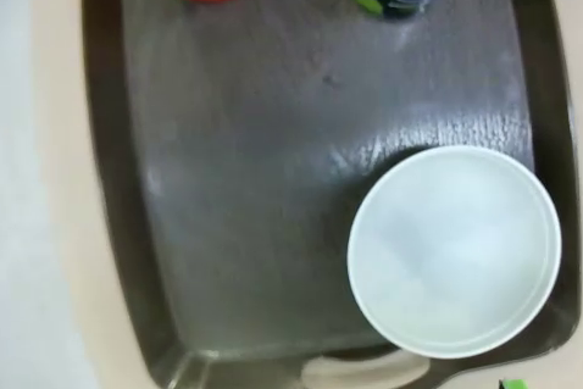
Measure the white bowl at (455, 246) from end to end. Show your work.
Actual span ≈ 13.4 cm
Edges: (454, 146), (454, 357)
Span in the image = 357 − 146 = 211 px
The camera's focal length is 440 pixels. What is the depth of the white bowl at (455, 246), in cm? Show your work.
Distance = focal length × actual span / span in the image = 440 × 13.4 / 211 = 27.9 cm
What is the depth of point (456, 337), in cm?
28.1
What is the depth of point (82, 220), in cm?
25.6
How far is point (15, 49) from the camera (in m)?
0.227
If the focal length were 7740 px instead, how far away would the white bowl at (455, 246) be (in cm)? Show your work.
Distance = focal length × actual span / span in the image = 7740 × 13.4 / 211 = 491.5 cm
